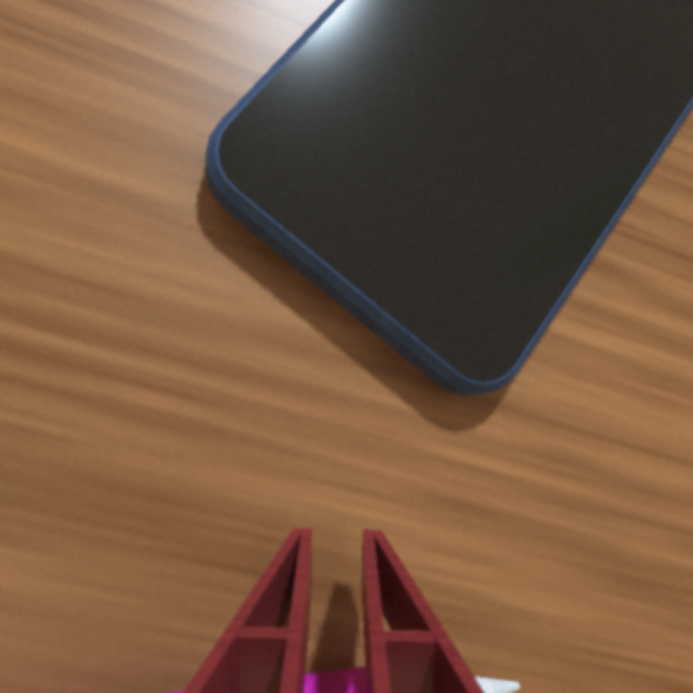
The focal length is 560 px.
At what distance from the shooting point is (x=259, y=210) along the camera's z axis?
3.70 inches

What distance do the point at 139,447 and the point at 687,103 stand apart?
0.129 m

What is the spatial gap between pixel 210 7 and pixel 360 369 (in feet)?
0.240

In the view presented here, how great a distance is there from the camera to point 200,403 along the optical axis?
94mm

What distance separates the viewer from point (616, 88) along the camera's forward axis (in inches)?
4.64

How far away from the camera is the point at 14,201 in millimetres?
92

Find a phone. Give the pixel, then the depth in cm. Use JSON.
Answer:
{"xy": [489, 112], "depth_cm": 10.9}

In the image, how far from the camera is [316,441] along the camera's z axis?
9.8 centimetres

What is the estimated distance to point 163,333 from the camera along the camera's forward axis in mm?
94

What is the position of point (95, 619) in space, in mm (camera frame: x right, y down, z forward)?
(-39, 43, 84)

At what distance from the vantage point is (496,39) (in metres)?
0.112

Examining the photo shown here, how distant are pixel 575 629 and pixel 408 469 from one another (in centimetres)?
4.5

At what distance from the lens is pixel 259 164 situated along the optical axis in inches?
3.74

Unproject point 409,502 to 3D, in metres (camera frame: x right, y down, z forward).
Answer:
(0.011, 0.029, 0.101)
